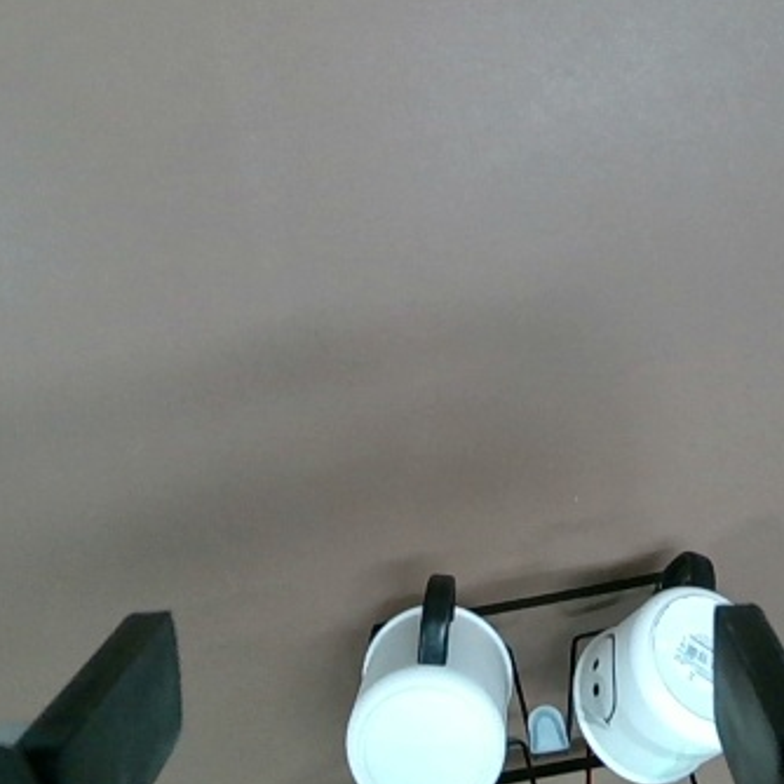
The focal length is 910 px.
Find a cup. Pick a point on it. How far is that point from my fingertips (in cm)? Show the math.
Where the fingertips would meet: at (448, 623), depth ~ 16.4 cm
Cup: at (426, 733), depth ~ 47.2 cm
Forward = object depth - fingertip depth = 47.2 - 16.4 = 30.8 cm
Right of the fingertips ~ -3.2 cm
Down from the fingertips ~ 17.1 cm
Total distance = sqrt(forward**2 + right**2 + down**2) = sqrt(30.8**2 + (-3.2)**2 + 17.1**2) = 35.4 cm
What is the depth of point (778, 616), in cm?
64.1
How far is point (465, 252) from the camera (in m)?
0.602
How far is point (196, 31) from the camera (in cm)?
57.9
